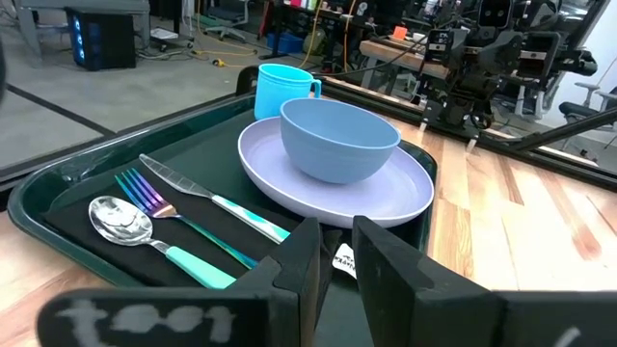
**What is the full left/right, up/down, forward/back move of the jaws toward the small white label near (345, 260)?**
Right by 2.2 centimetres; down by 11.8 centimetres; forward by 15.0 centimetres

